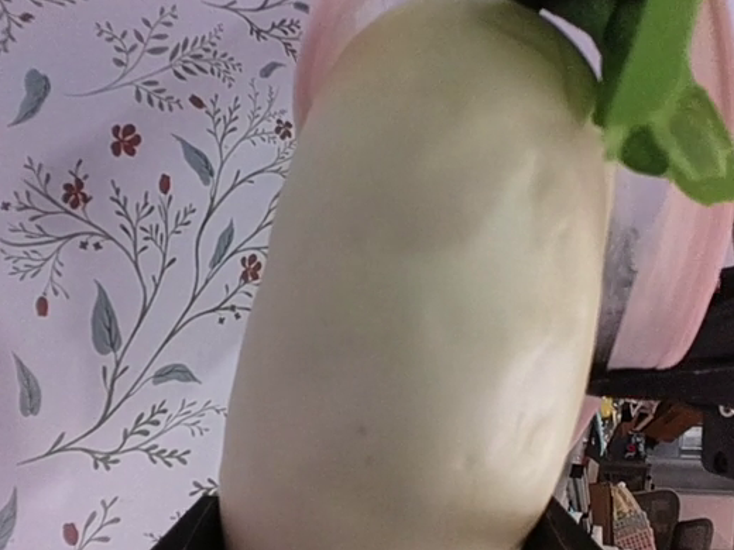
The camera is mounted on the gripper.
The actual distance between the spot at pixel x=51, y=480 and the spot at pixel x=196, y=491 is close to 77 millimetres.
Comparing the spot at pixel x=394, y=437 with the spot at pixel x=99, y=404, the nearer to the camera is the spot at pixel x=394, y=437.
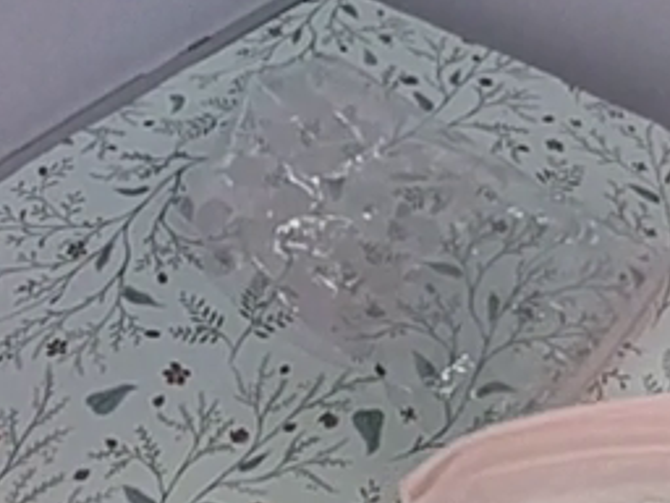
The actual distance between the spot at pixel x=323, y=137 and the spot at pixel x=226, y=200 is close to 115 millimetres.
Comparing the spot at pixel x=226, y=200 with the spot at pixel x=273, y=378, the nearer to the camera is the spot at pixel x=273, y=378.
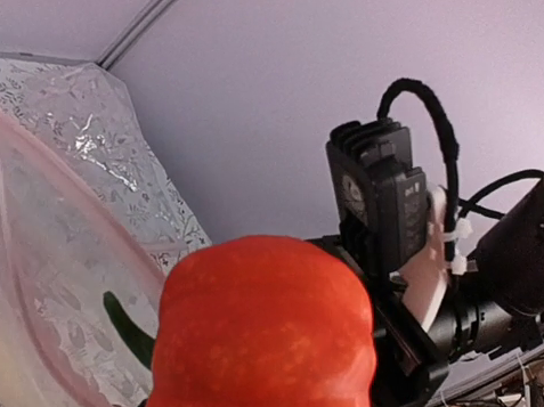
The actual distance between the spot at pixel x=147, y=159 and the spot at pixel x=267, y=324 is close to 685 millimetres.
Comparing the spot at pixel x=287, y=357 with the spot at pixel x=147, y=159, the nearer to the camera is the spot at pixel x=287, y=357.
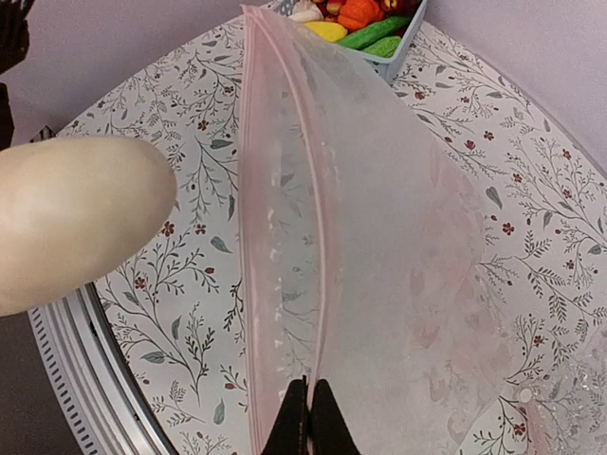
The actual distance between the spot at pixel x=73, y=399 and the spot at pixel x=101, y=115 is close to 469 millimetres.
Comparing the spot at pixel x=136, y=107 with the spot at pixel x=169, y=263, the nearer to the camera is the spot at pixel x=169, y=263.
